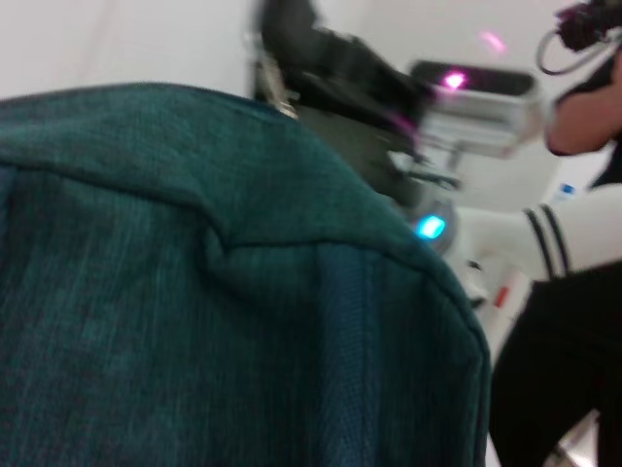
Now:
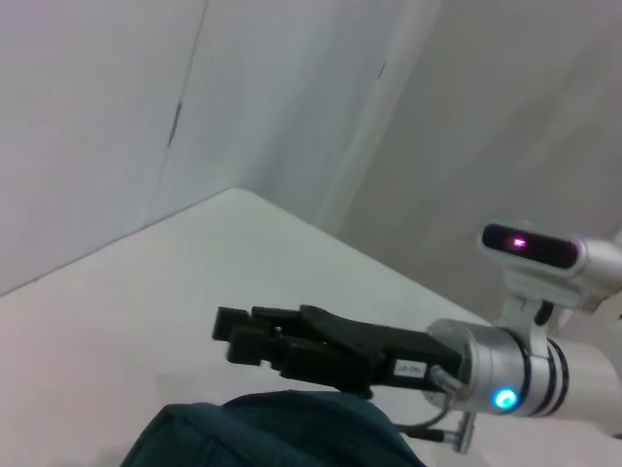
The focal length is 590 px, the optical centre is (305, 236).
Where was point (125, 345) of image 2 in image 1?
out of view
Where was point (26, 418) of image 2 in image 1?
out of view
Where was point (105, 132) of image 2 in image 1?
out of view
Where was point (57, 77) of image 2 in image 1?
out of view
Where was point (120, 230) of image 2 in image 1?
out of view
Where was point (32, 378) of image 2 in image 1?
out of view
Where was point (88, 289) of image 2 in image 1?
out of view
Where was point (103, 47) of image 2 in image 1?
out of view
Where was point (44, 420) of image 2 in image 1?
out of view
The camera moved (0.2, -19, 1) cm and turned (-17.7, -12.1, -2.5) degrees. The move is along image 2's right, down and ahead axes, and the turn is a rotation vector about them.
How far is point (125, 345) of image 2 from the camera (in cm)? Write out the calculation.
Same point in image 1: out of view, so can't triangulate
Depth by eye ≈ 51.0 cm
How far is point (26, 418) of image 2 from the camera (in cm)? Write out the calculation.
Same point in image 1: out of view, so can't triangulate
Depth by eye ≈ 41.8 cm
